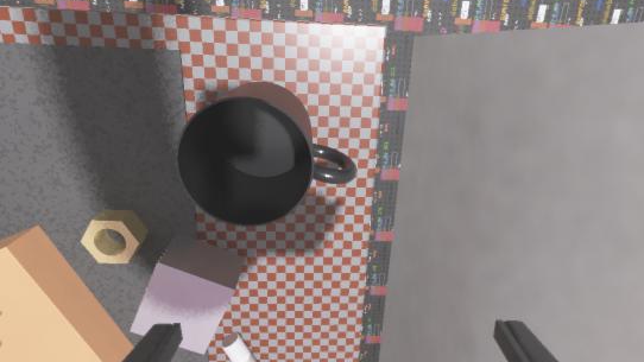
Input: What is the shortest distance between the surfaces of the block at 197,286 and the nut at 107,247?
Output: approximately 2 cm
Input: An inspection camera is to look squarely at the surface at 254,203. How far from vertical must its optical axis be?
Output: approximately 90 degrees
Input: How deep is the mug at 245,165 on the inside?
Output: approximately 9 cm
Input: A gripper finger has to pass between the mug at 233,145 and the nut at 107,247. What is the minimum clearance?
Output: approximately 9 cm
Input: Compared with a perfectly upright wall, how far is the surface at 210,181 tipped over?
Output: approximately 0 degrees
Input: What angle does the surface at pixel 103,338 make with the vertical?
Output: approximately 0 degrees
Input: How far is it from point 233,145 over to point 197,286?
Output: approximately 11 cm
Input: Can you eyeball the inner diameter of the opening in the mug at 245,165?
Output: approximately 8 cm
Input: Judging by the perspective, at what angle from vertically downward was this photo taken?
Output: approximately 20 degrees
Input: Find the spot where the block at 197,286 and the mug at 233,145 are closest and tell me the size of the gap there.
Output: approximately 7 cm
